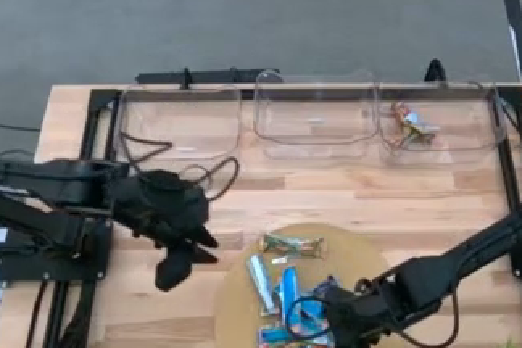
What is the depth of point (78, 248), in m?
0.92
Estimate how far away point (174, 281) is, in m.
0.74
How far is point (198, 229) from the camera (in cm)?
83.7
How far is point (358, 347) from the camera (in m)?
0.82
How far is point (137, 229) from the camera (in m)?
0.75
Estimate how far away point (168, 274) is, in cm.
73.3
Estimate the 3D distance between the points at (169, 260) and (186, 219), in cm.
6.3
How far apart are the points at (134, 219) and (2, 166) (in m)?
0.18
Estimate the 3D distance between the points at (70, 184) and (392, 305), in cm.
47.2
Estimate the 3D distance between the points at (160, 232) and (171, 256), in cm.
4.1
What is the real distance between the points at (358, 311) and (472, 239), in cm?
18.4
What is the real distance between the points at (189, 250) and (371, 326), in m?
0.29
